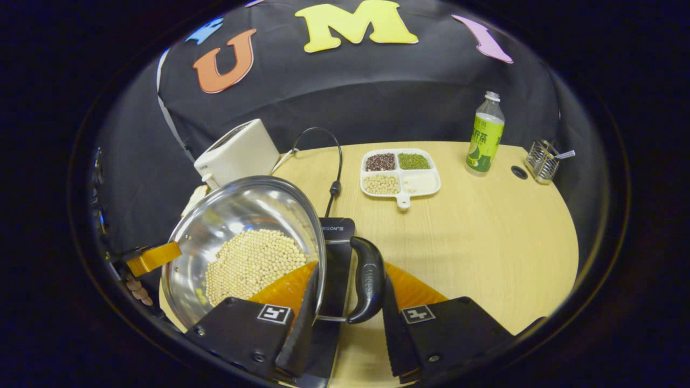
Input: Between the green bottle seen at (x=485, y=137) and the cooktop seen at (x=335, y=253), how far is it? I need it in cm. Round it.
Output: About 35 cm
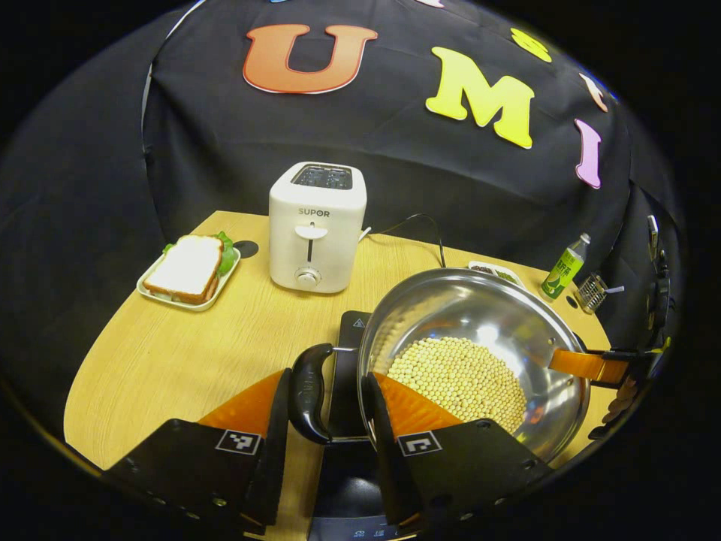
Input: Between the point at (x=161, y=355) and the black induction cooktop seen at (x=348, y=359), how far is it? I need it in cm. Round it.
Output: About 21 cm
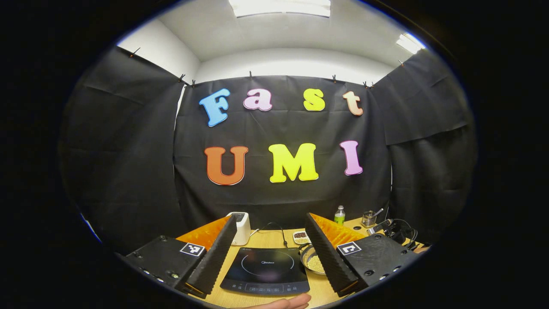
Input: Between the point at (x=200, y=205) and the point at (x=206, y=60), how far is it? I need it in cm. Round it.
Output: About 191 cm
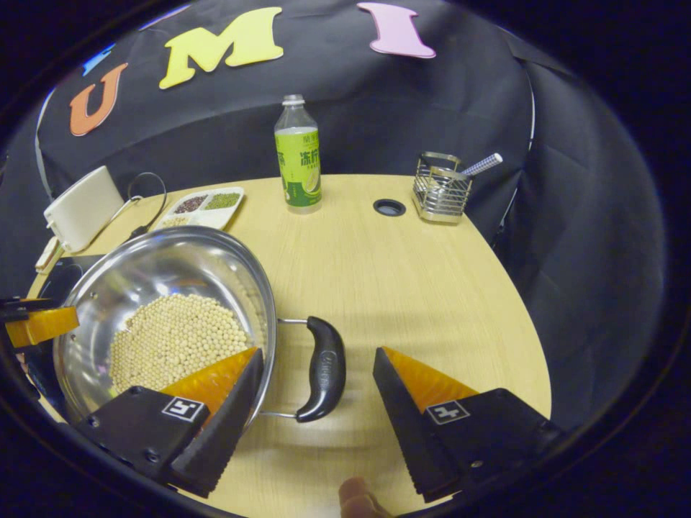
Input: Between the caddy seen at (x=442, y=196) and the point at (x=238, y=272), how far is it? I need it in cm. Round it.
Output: About 31 cm
